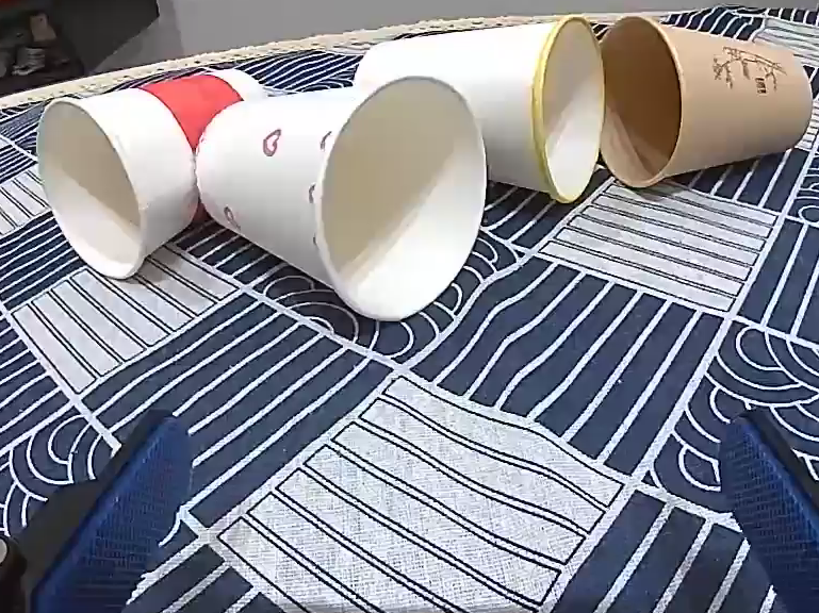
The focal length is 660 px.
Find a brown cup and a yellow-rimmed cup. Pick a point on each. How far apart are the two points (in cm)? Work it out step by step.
Brown cup: pixel (710, 99), depth ≈ 23.3 cm
Yellow-rimmed cup: pixel (519, 115), depth ≈ 22.2 cm
Difference in the image plane ≈ 7.6 cm
Depth difference = 23.3 − 22.2 = 1.1 cm
Straight-line distance = √(difference in the image plane² + depth difference²) = √(7.6² + 1.1²) = 7.7 cm
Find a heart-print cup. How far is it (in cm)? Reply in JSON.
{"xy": [348, 200], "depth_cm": 20.2}
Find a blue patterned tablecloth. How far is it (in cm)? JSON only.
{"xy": [455, 498], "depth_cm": 15.0}
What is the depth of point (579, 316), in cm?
20.4
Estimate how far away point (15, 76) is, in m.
0.798
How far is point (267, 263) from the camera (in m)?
0.240
